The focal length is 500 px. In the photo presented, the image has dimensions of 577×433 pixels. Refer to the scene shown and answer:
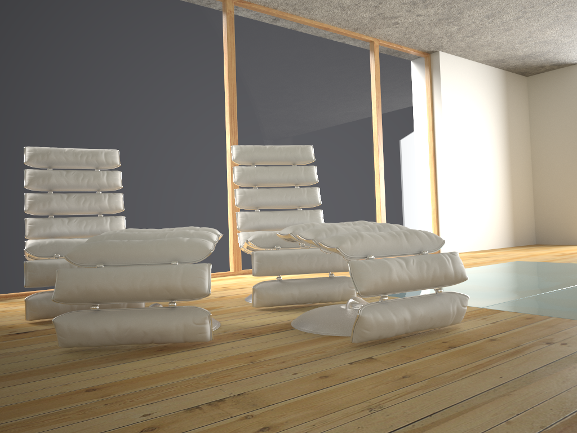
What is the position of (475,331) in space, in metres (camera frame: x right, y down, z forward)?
(0.72, 0.50, 1.91)

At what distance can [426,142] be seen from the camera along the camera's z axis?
6.04m

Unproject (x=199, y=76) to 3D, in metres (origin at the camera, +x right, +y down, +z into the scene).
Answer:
(-0.75, -1.05, 4.21)

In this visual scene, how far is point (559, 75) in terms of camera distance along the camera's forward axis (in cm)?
696

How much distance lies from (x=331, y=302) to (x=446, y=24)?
375 centimetres

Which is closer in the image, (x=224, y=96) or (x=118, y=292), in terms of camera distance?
(x=118, y=292)

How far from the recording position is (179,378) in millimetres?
1459

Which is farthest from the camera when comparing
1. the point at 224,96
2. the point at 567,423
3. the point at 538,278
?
the point at 224,96

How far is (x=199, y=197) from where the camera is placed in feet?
13.6

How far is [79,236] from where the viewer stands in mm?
3041

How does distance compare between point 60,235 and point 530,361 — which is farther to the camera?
point 60,235

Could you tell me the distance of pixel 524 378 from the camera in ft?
4.43

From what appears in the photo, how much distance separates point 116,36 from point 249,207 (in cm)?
177

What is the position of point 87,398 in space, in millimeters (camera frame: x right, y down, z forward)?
(-527, 517, 1311)

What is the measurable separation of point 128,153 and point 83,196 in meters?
0.79

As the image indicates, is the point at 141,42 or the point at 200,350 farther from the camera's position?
the point at 141,42

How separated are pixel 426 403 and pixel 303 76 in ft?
13.5

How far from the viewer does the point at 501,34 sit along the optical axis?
18.2ft

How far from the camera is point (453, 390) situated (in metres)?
1.27

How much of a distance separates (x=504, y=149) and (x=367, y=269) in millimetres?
5845

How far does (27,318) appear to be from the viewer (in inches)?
94.0

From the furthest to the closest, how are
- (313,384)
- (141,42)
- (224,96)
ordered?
(224,96) → (141,42) → (313,384)

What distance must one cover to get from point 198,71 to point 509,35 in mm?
3620
